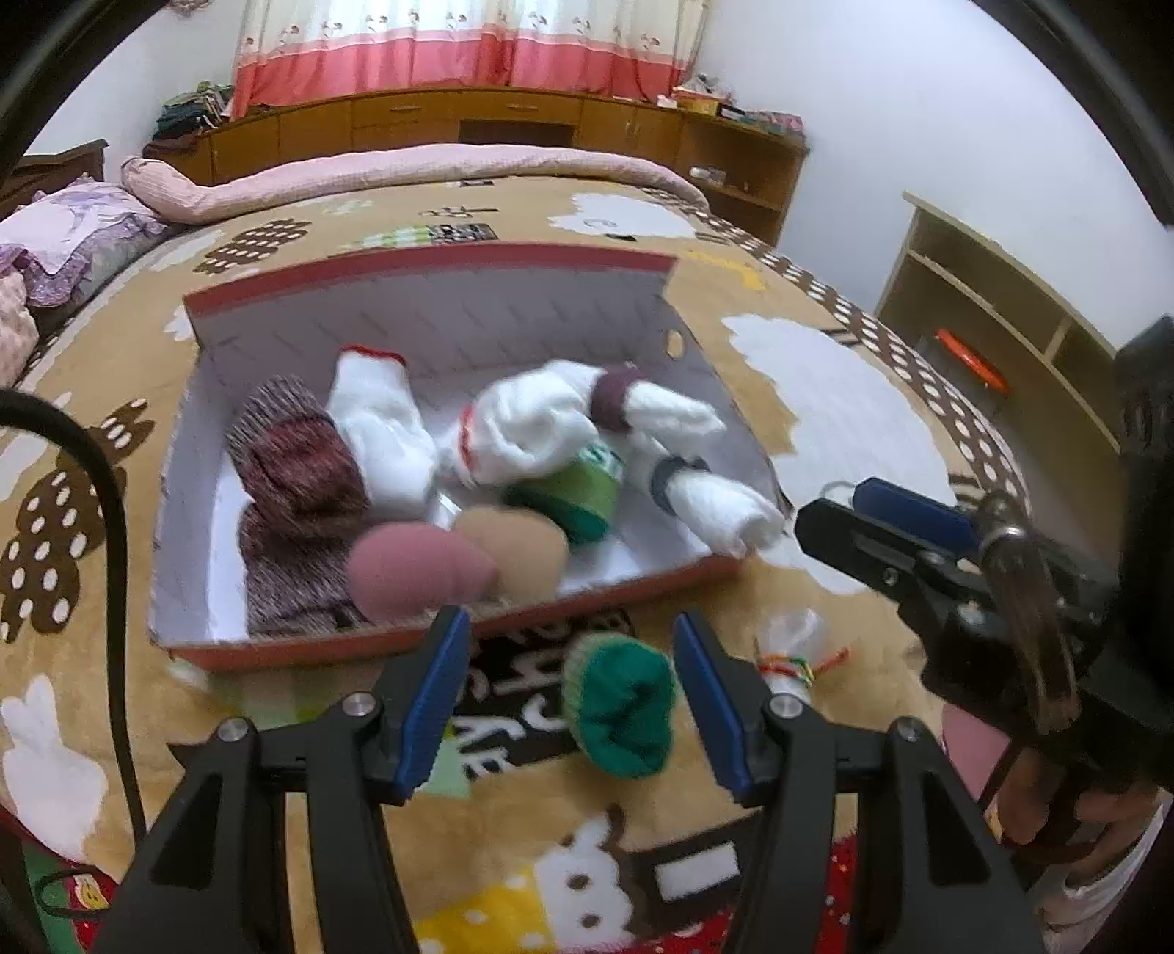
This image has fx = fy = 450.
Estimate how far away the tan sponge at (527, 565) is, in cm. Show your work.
Physical span ~ 4.3 cm
Edge pixels: (495, 507), (548, 601)
Span in the image = sqrt((548 - 495)**2 + (601 - 507)**2) = 108 px
Distance = focal length * physical span / span in the image = 450 * 4.3 / 108 = 17.9 cm
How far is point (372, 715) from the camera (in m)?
0.070
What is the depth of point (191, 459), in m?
0.164
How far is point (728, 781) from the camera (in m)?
0.064
